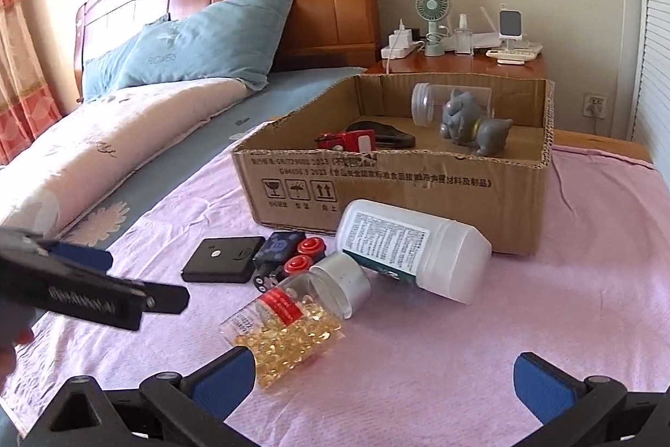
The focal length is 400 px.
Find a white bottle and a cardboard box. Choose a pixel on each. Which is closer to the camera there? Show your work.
White bottle: pixel (442, 255), depth ≈ 21.8 cm
Cardboard box: pixel (295, 185), depth ≈ 31.3 cm
Comparison: 21.8 < 31.3
Answer: white bottle
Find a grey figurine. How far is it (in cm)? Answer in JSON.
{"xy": [463, 124], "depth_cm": 37.3}
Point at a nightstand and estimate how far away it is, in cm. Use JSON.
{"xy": [415, 62], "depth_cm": 102.7}
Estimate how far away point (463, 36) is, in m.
1.04
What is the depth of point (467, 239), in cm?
21.8
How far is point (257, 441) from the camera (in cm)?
19.7
